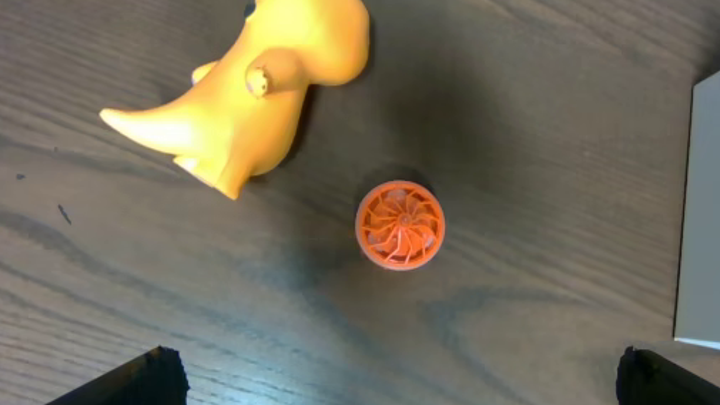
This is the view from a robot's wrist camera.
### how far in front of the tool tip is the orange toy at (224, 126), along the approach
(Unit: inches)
About 5.9in along the axis.

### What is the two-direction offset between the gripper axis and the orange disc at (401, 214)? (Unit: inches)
Go 0.1in right and 1.8in down.

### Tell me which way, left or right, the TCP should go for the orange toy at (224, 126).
From what I can see, left.

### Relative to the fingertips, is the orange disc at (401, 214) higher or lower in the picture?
In the picture, the orange disc at (401, 214) appears higher than the fingertips.

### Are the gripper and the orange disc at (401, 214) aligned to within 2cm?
No

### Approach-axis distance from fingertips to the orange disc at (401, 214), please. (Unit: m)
Approximately 0.164m.

